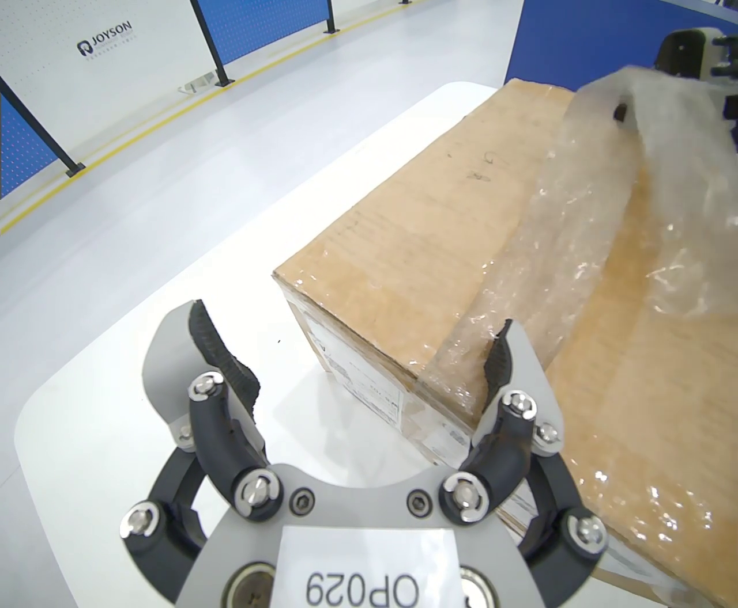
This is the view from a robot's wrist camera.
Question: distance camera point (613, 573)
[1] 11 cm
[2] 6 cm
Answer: [1]

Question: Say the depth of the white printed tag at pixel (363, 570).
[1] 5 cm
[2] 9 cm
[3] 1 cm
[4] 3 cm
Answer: [1]

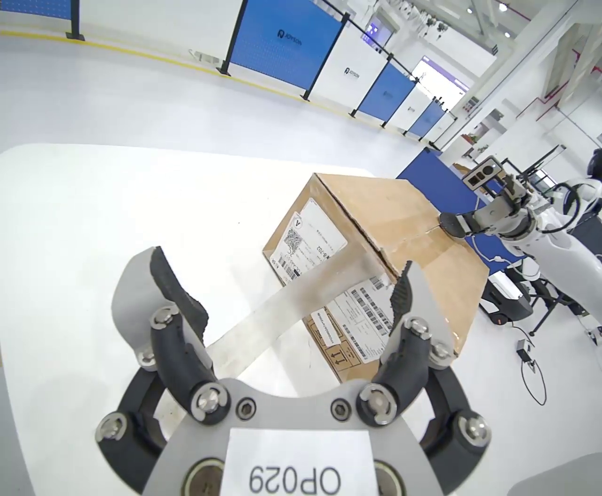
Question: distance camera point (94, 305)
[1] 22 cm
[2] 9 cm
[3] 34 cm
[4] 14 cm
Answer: [1]

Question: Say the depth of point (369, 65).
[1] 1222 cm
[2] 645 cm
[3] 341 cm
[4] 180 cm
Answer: [3]

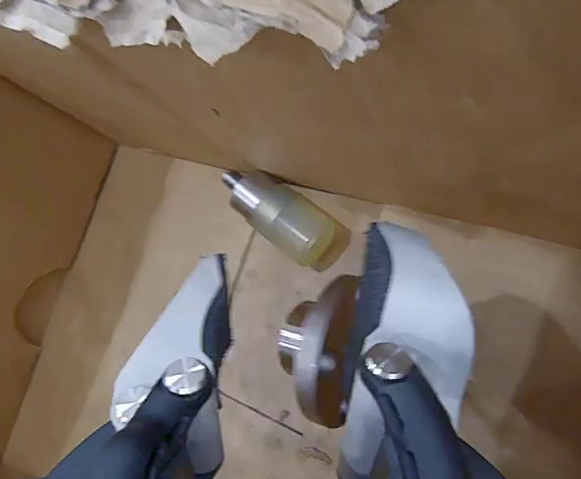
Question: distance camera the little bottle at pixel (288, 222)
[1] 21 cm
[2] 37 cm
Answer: [1]

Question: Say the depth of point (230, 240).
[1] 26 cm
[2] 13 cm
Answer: [1]

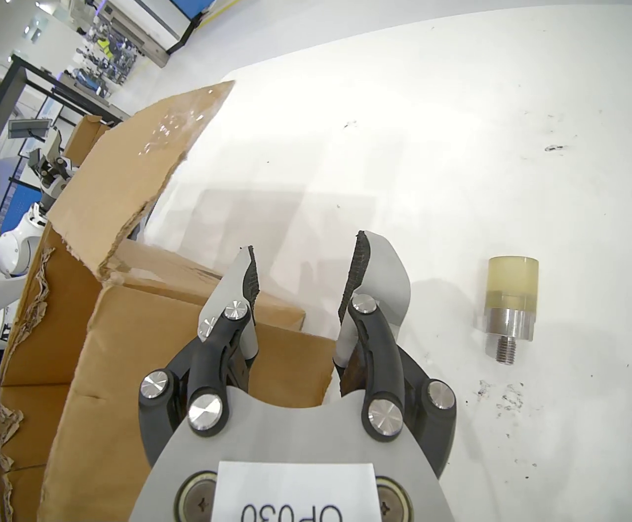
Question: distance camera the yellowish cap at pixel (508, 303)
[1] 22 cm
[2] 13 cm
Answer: [2]

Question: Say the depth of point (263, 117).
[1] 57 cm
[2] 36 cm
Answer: [2]

